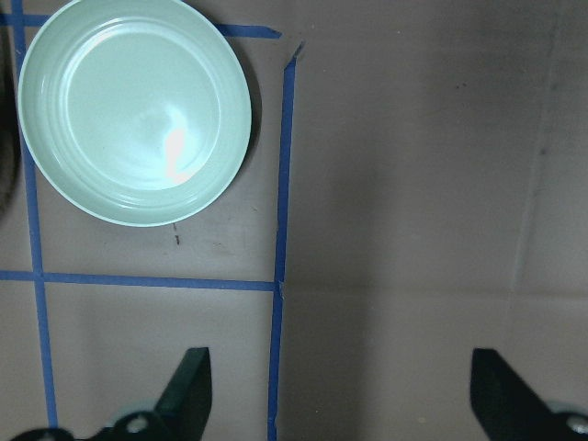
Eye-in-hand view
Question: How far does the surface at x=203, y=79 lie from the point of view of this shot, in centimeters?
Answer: approx. 38.1 centimeters

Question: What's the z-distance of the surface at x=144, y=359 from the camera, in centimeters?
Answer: approx. 44.3 centimeters

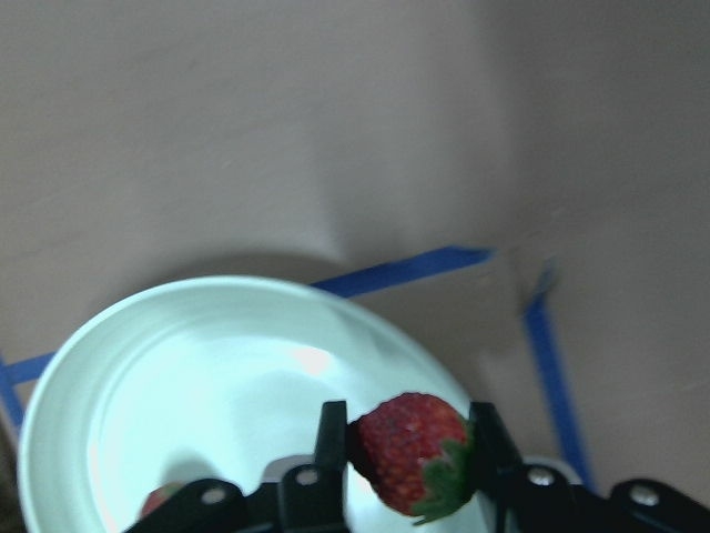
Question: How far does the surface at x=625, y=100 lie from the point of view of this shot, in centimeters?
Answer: approx. 18.6 centimeters

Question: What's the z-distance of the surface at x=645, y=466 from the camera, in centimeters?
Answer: approx. 20.8 centimeters

